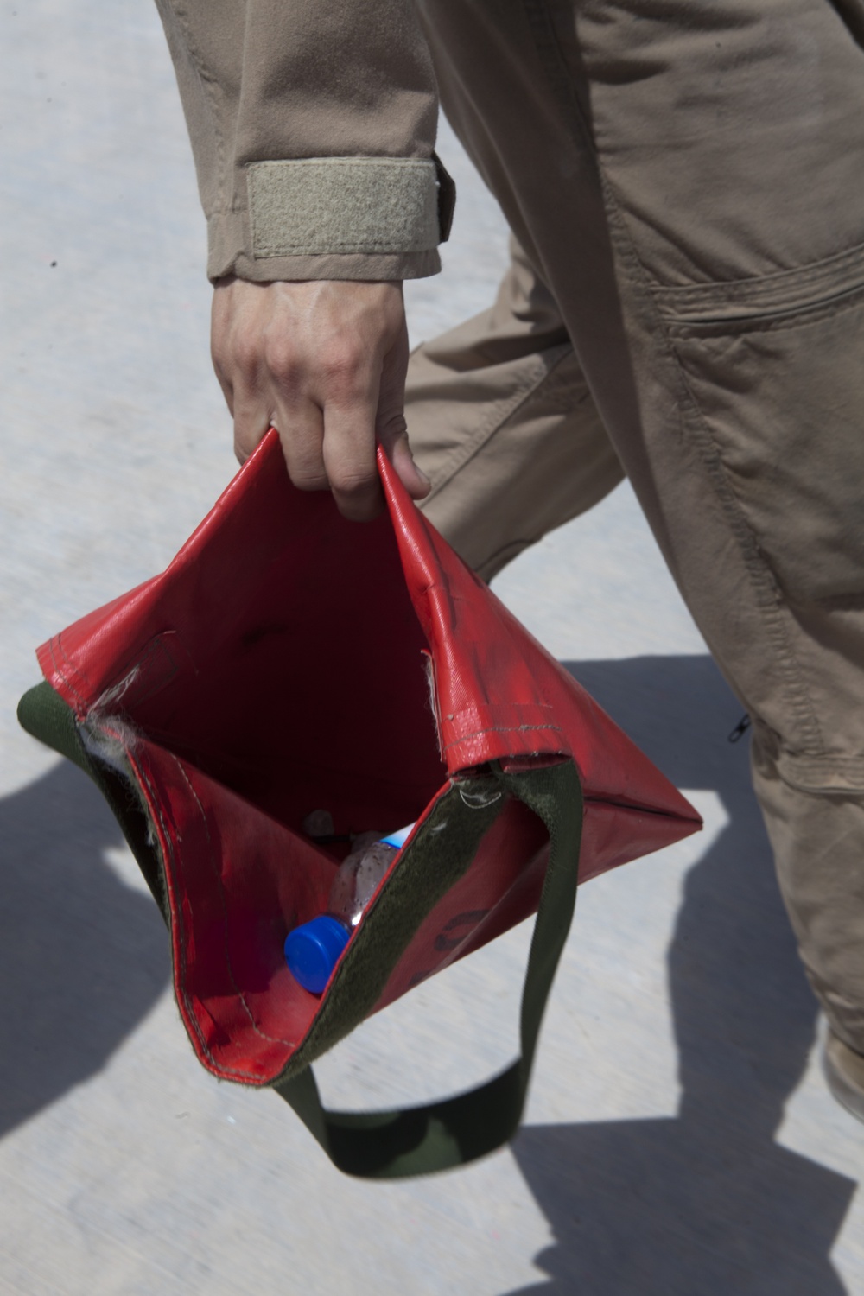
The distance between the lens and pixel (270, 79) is 81.2 cm.
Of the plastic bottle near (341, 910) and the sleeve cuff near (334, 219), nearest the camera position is the sleeve cuff.
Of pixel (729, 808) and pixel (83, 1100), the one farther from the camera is pixel (729, 808).
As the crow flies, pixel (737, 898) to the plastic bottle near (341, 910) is 36.5 cm.
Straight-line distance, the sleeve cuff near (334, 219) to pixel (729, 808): 61.3 cm.
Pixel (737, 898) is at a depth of 121.4 cm.
